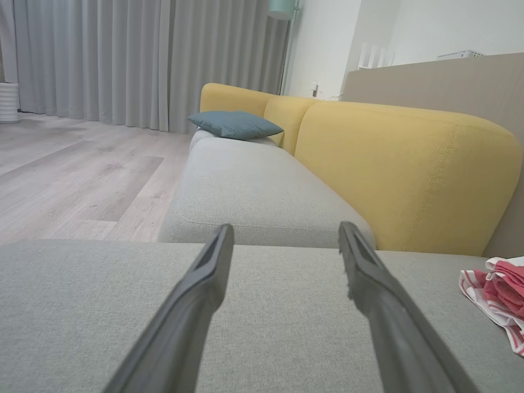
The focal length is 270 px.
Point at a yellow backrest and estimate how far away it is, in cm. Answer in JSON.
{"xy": [421, 165], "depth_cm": 67.7}
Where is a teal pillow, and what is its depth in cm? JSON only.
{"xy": [237, 124], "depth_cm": 167.8}
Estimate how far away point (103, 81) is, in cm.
311.7
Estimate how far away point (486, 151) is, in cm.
63.8
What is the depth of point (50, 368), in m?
0.215
